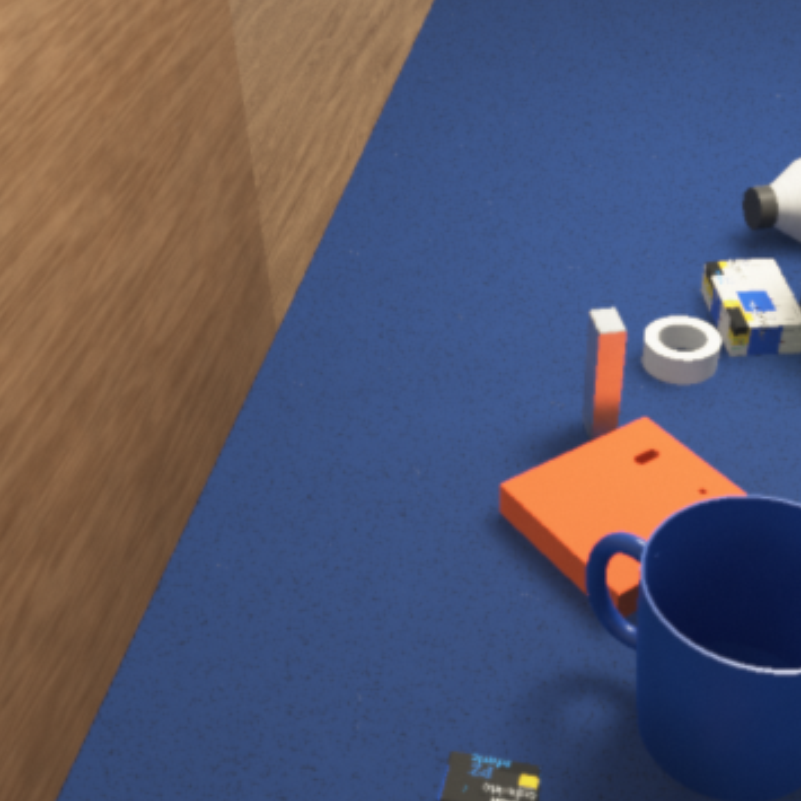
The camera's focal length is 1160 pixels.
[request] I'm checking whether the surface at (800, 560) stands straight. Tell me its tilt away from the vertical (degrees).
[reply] 4 deg.
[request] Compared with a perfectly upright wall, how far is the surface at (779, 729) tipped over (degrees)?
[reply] 4 deg.
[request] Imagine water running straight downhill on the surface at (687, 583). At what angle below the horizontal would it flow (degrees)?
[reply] 86 deg.
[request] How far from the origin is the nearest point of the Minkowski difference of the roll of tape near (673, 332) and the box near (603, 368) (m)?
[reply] 0.05 meters.
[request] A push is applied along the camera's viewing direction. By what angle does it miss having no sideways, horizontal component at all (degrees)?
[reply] 53 deg.
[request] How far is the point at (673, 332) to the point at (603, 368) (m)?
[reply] 0.12 meters.
